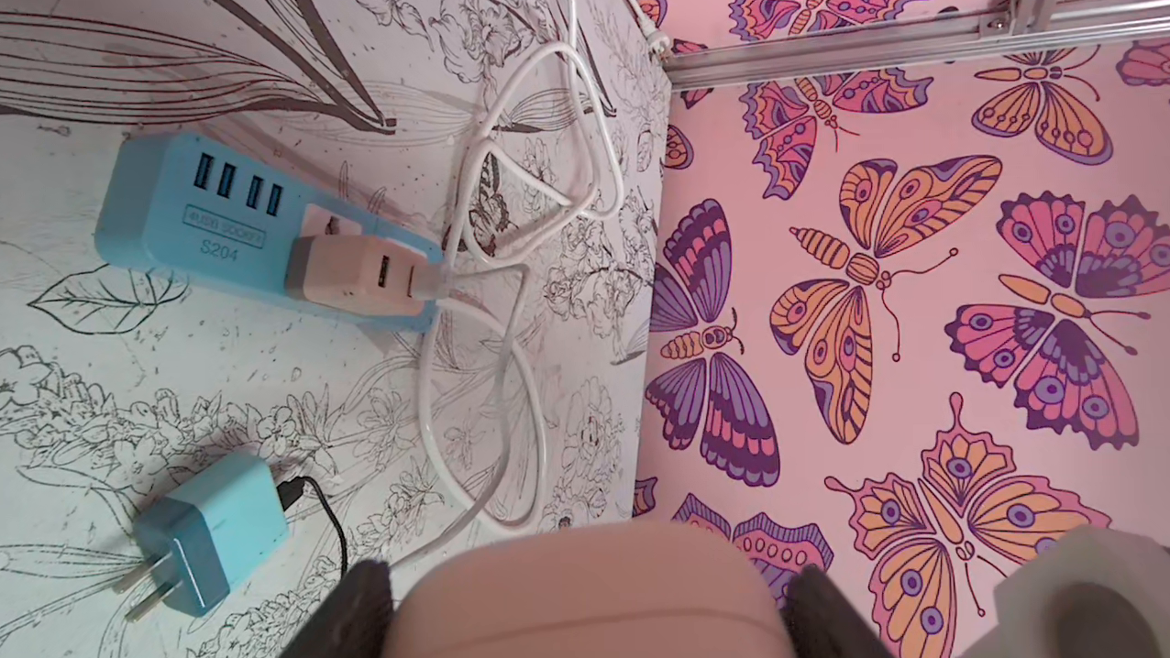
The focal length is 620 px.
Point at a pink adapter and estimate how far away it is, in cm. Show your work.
Pixel: (359, 276)
Opposite edges: (290, 256), (435, 294)
Apparent span = √((435 − 290)² + (294 − 256)²) = 150 px
Actual span ≈ 6.6 cm
Depth = focal length × actual span ÷ apparent span = 620 × 6.6 ÷ 150 = 27.3 cm
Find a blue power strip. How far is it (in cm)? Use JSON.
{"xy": [185, 209], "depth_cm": 22.9}
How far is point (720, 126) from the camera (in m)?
0.832
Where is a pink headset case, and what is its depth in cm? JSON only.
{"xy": [587, 657], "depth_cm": 7.5}
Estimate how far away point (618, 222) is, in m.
0.664
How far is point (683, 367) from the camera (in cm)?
76.4
